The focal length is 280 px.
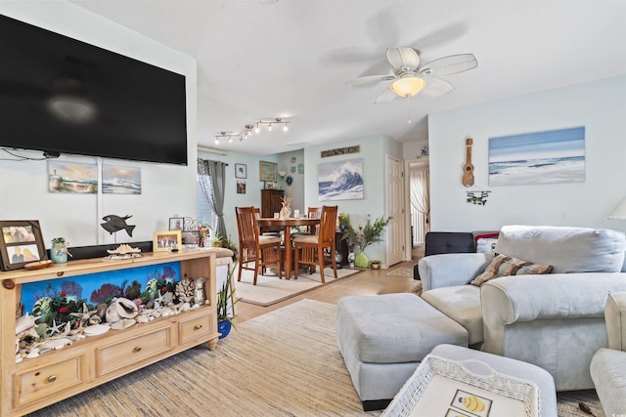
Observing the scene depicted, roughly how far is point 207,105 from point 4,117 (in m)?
2.25

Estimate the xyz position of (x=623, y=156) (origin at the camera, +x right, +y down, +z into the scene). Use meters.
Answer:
(3.12, -0.52, 2.83)

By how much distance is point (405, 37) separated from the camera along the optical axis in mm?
2105

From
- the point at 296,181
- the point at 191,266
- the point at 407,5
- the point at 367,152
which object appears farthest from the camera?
the point at 296,181

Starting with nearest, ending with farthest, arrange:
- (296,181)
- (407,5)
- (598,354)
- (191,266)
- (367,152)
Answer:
(598,354), (407,5), (191,266), (367,152), (296,181)

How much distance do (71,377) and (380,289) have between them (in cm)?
312

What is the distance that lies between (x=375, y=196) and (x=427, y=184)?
331 centimetres

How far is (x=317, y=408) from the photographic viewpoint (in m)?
1.46

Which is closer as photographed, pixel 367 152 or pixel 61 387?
pixel 61 387

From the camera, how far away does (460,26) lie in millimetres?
2002

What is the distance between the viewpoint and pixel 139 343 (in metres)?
1.72

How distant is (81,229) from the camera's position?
1744 millimetres

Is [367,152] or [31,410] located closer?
[31,410]

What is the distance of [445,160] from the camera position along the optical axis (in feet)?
12.4

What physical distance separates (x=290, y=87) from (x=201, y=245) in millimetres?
1876

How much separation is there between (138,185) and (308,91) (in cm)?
198

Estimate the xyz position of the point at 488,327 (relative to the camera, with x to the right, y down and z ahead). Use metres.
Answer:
(0.95, 0.65, 1.53)

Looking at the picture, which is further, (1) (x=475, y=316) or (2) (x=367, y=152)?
(2) (x=367, y=152)

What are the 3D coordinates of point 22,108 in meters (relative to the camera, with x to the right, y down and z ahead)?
(-1.52, -0.52, 1.48)

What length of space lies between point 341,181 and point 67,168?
4.36 metres

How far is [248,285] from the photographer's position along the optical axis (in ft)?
13.0

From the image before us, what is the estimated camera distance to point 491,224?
349 centimetres

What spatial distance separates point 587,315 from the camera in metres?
1.42
